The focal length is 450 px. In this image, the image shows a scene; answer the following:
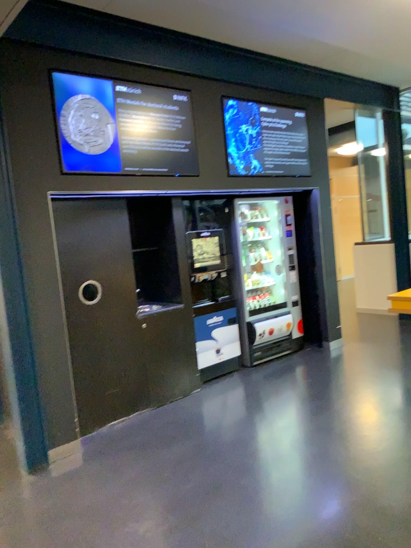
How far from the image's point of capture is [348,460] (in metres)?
2.78

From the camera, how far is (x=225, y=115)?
4.28 m

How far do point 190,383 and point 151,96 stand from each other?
2577 millimetres

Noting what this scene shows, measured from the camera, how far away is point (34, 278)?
3098 millimetres

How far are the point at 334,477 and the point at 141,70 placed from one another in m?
3.25

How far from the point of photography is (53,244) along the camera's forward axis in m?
3.21

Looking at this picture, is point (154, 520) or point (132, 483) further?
point (132, 483)

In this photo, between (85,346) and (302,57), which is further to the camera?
(302,57)

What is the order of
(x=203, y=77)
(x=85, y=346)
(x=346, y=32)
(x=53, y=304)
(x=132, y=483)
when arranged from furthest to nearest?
(x=203, y=77), (x=346, y=32), (x=85, y=346), (x=53, y=304), (x=132, y=483)

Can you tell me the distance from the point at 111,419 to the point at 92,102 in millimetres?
2494

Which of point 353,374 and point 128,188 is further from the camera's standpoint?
point 353,374

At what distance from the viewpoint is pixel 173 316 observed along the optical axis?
4.14m

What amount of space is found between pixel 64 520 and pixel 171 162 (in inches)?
107

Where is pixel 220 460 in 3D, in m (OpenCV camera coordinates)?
(0.10, 1.25, 2.95)

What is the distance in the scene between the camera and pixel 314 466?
2.75 meters

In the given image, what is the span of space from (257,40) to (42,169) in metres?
2.35

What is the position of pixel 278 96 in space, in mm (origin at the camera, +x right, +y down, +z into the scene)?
(759, -1768, 4684)

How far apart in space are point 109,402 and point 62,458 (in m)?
0.64

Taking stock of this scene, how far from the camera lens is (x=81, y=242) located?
11.7ft

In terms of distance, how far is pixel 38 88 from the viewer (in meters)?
3.13

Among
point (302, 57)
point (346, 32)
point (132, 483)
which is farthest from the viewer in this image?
point (302, 57)

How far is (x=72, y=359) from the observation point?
3506 mm

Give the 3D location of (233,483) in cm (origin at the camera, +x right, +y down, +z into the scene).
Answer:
(17, 126, 266)
